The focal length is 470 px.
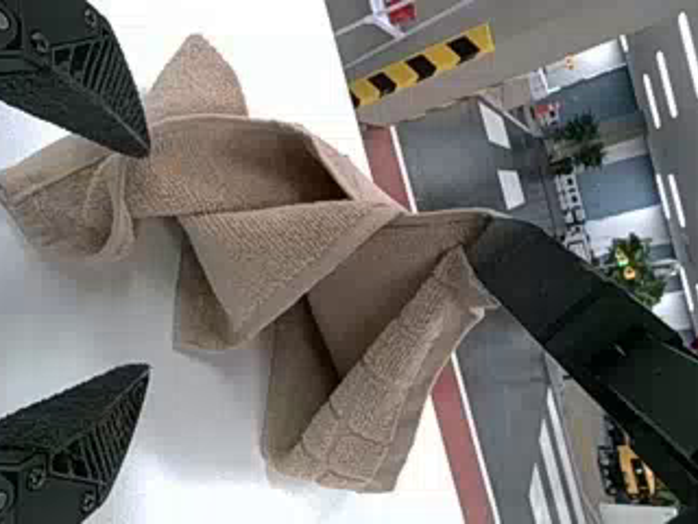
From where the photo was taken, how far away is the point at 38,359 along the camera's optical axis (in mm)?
184

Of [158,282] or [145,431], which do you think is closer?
[145,431]

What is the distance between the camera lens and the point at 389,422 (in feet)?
0.82

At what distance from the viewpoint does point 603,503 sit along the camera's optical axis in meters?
6.99

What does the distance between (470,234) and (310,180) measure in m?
0.09

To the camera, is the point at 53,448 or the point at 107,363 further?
the point at 107,363

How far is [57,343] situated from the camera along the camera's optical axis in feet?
0.63

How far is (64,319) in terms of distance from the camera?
0.20 metres

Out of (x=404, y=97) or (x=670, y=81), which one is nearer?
(x=404, y=97)

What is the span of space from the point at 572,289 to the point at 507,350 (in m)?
4.76

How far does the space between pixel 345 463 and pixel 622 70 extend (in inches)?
582.39

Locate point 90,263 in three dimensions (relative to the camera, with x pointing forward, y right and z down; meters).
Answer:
(0.210, -0.118, 0.000)

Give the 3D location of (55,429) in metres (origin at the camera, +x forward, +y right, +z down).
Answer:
(0.129, -0.083, 0.047)

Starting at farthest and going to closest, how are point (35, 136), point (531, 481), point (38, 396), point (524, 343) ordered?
point (524, 343) → point (531, 481) → point (35, 136) → point (38, 396)

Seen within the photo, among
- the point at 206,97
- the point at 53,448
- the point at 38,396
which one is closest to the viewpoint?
the point at 53,448

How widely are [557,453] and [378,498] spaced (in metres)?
6.07

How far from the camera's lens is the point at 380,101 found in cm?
228.9

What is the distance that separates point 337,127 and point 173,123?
287 mm

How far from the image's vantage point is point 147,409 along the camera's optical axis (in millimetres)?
221

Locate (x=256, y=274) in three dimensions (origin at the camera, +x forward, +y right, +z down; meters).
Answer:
(0.212, -0.042, 0.005)

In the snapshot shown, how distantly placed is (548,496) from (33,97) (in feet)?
17.72

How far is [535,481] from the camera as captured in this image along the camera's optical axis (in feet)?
14.24

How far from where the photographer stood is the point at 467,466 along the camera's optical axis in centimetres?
292.2
